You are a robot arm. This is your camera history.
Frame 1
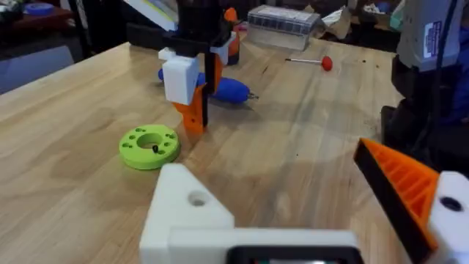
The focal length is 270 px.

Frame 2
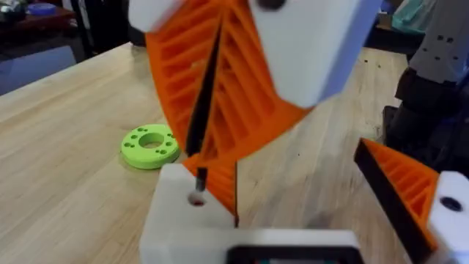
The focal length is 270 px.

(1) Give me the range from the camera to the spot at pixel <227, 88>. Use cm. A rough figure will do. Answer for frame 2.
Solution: Around 12 cm
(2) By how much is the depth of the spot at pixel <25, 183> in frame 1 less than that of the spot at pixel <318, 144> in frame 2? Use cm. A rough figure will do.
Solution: 10 cm
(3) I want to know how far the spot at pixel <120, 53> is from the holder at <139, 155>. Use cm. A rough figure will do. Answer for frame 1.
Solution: Around 44 cm
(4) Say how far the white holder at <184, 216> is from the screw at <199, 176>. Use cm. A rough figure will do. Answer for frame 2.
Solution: Around 2 cm
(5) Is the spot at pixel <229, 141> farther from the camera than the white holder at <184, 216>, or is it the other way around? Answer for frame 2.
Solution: The spot at pixel <229, 141>
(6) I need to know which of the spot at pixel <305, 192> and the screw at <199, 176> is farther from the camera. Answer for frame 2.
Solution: The spot at pixel <305, 192>
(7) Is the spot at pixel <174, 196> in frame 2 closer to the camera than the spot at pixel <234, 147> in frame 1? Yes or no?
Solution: Yes
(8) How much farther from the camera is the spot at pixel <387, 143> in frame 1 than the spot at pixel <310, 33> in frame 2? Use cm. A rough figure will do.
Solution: 37 cm
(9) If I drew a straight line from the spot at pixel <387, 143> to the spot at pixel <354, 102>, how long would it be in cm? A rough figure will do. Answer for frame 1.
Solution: Around 15 cm
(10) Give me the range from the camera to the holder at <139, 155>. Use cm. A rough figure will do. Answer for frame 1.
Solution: Around 38 cm
